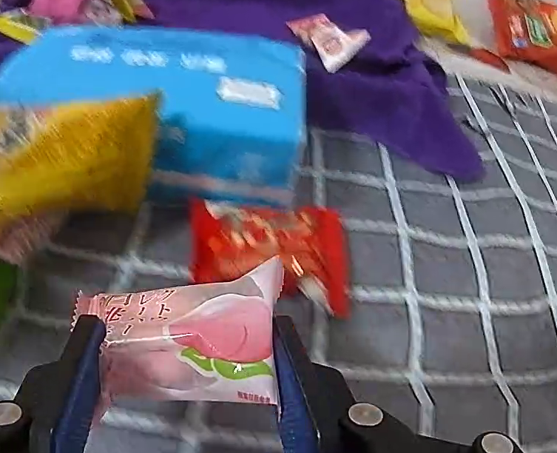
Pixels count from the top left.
Camera distance of the point at (x=424, y=97)?
(a) 264 millimetres
(b) 442 millimetres
Answer: (a)
Order the point at (x=255, y=306) and the point at (x=342, y=158) by distance to the camera: which is closest?
(a) the point at (x=342, y=158)
(b) the point at (x=255, y=306)
Answer: (b)
Depth to the point at (x=232, y=0), please.
(a) 402 millimetres
(b) 277 millimetres
Answer: (a)
What's the distance from my viewpoint to the point at (x=365, y=394)?
(a) 170 millimetres
(b) 82 millimetres
Answer: (a)
I need the actual distance from the point at (x=342, y=158) to the point at (x=60, y=437), not the on-screen one.
(a) 378 millimetres
(b) 227 millimetres
(c) 137 millimetres
Answer: (b)
